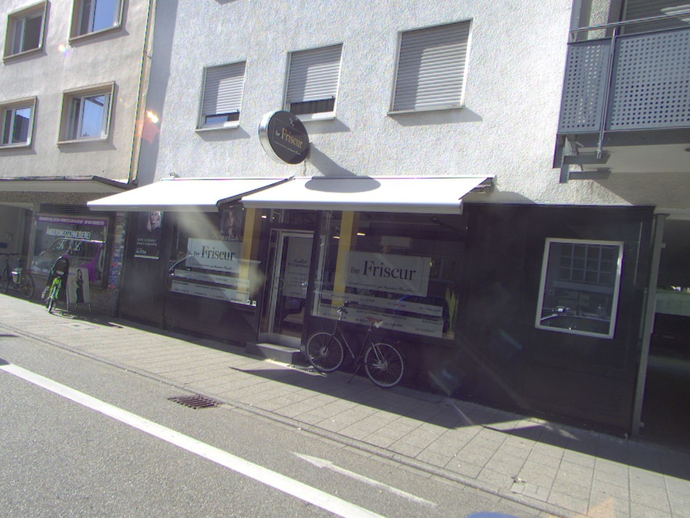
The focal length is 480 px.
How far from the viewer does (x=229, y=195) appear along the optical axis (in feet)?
25.6

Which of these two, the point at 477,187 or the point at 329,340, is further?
the point at 329,340

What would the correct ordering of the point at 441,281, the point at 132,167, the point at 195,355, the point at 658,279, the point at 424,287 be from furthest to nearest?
1. the point at 441,281
2. the point at 132,167
3. the point at 195,355
4. the point at 424,287
5. the point at 658,279

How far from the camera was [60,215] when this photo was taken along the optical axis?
12361mm

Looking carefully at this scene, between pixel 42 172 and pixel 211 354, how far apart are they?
8.74 meters

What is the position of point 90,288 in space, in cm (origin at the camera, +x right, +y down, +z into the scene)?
(-635, 70, 1156)

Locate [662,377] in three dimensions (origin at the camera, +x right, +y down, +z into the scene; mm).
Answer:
(8733, 3174, 14028)

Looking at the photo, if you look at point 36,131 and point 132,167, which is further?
point 36,131

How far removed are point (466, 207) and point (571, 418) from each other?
2.98m

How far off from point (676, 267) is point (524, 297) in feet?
33.8

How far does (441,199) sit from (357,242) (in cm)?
261

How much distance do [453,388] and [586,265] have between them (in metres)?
2.40

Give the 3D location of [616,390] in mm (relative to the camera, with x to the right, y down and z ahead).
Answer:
(3377, 1589, 6283)

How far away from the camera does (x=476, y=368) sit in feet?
23.2

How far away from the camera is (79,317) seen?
34.8 feet

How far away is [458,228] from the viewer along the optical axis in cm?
765

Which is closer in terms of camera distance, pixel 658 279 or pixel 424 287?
pixel 658 279

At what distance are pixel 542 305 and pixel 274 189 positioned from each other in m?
4.85

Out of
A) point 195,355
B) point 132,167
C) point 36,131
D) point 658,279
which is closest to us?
point 658,279

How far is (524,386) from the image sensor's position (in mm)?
6748

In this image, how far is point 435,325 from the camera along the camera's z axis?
745 centimetres

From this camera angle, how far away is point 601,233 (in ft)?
21.6

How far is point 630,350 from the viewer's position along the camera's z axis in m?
6.26
